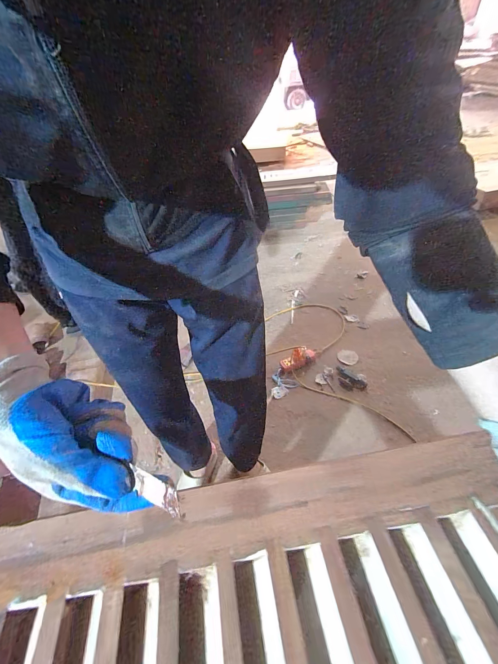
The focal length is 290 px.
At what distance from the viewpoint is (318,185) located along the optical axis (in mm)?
1976

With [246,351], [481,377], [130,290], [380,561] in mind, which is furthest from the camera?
[246,351]

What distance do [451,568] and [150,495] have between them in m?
0.220

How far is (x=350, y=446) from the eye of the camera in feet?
3.373

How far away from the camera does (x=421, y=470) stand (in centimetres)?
25.3

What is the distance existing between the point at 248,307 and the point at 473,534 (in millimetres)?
407

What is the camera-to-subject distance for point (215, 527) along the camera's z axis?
0.227 meters

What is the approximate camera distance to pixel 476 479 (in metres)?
0.241

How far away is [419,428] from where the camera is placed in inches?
40.71

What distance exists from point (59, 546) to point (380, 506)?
0.259 m

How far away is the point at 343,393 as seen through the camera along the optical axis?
1.165 m

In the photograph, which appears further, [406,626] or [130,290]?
[130,290]

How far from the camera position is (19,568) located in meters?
0.220

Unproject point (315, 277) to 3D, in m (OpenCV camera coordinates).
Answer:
(0.433, -0.351, 1.855)

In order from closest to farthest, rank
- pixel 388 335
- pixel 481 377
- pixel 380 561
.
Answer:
1. pixel 380 561
2. pixel 481 377
3. pixel 388 335

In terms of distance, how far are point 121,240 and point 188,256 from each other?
0.092 m

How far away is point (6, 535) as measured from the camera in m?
0.238

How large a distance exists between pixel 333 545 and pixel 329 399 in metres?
0.977

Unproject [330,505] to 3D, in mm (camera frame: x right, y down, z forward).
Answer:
(67, 143, 236)

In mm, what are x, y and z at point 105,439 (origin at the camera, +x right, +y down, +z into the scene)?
(-108, 81, 215)

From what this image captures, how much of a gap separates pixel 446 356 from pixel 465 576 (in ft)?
0.503

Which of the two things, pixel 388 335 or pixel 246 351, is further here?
pixel 388 335

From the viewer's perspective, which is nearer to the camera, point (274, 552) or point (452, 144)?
point (452, 144)
